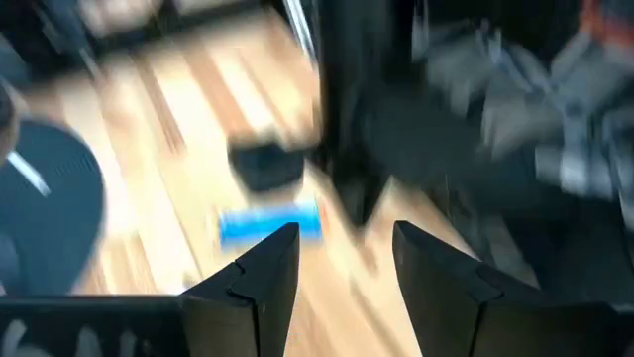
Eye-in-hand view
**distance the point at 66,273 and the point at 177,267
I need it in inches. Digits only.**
4.5

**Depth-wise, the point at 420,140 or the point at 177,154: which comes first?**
point at 420,140

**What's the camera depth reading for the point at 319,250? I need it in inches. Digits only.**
14.3

